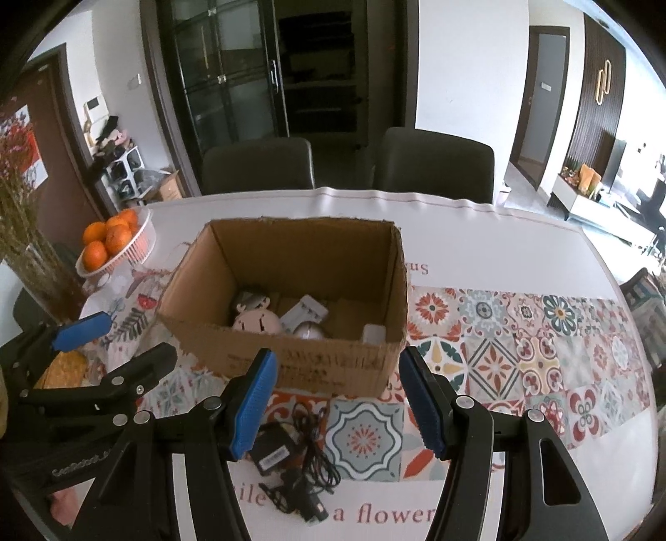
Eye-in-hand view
Relative to the camera, the spot at pixel <369, 145> is deeper than the spot at pixel <428, 75> by 579 mm.
The camera is separated from the spot at pixel <407, 470> by 232 mm.
From the viewpoint of this photo, the spot at pixel <274, 459> is 223 mm away.
distance from the spot at pixel <274, 459> to the spot at pixel <542, 319> is roughly 459 mm
By my estimate, the spot at pixel <123, 359> is 299 mm from the camera.
